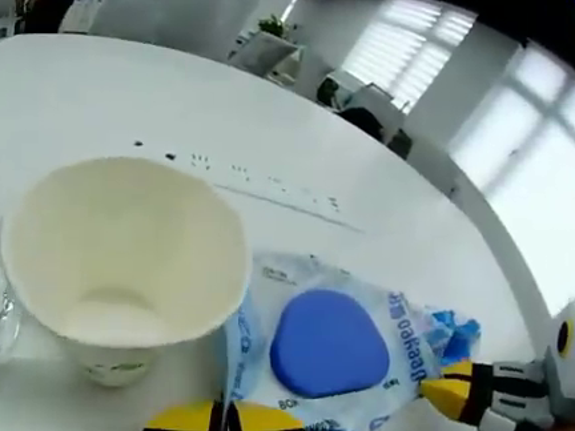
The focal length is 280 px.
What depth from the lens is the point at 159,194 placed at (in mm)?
113

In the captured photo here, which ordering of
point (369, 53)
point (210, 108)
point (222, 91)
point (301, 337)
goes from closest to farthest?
point (301, 337), point (210, 108), point (222, 91), point (369, 53)

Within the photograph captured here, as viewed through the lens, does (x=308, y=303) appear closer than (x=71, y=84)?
Yes

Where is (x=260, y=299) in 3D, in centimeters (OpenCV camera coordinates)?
(-1.7, 5.4, 17.4)

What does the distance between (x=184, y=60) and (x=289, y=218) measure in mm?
541

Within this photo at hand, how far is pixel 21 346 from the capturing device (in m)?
0.09

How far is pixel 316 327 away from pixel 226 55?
89.7 centimetres

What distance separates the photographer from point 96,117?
0.26 meters

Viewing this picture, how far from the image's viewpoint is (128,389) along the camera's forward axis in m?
0.11

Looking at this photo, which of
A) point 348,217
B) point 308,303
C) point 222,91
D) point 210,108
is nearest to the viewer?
point 308,303

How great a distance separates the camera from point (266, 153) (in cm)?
37.4

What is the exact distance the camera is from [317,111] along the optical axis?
74.4 cm

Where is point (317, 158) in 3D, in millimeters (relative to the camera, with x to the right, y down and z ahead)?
(50, -93, 455)

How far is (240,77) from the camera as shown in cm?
64.5

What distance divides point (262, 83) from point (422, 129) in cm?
266.9

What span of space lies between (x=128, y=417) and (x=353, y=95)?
9.083 ft

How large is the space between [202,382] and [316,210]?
23.3 cm

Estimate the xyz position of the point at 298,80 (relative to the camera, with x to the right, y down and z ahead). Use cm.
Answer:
(10.6, -89.2, 171.7)

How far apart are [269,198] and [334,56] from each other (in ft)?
16.64

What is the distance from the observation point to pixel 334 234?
0.31 m

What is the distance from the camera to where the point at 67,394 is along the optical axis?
8.5 cm

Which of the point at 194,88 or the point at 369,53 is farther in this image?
the point at 369,53

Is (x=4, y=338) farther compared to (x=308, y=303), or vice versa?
(x=308, y=303)
